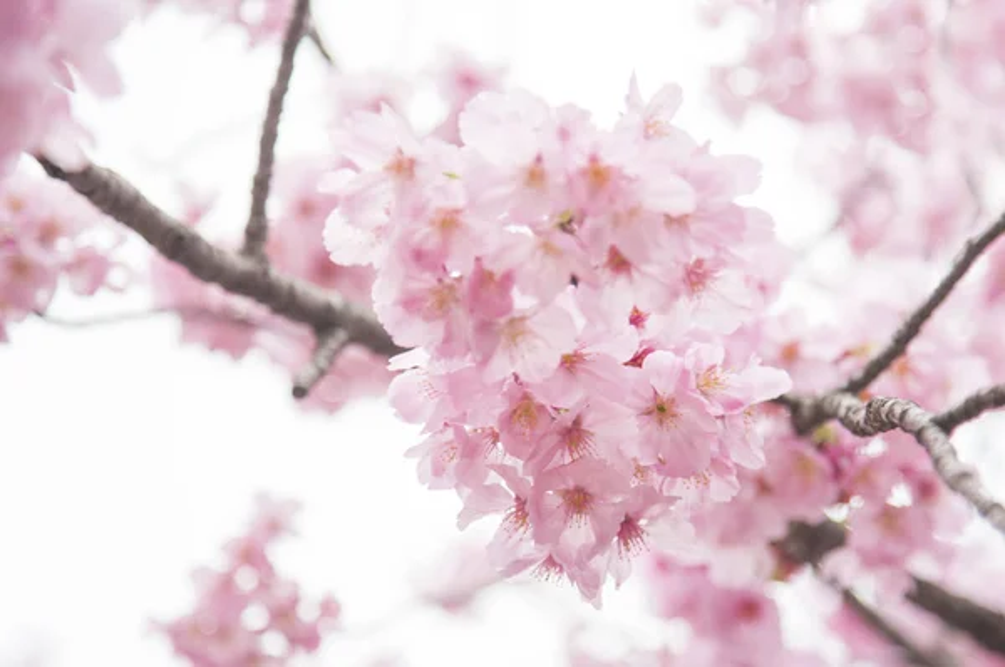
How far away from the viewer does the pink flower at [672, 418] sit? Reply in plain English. Relative to the camera, the pink flower at [672, 418] sits at a depth of 0.374m.
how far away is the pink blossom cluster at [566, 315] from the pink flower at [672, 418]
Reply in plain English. A string stretched from the pink flower at [672, 418] to the pink blossom cluster at [566, 315] would measure 0.044m.
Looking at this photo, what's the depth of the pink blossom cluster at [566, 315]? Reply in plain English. The distance from the camera to the pink blossom cluster at [566, 315] is 0.358m.
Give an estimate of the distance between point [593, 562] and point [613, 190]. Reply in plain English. The distance from point [593, 562] to point [613, 190] is 0.109m.
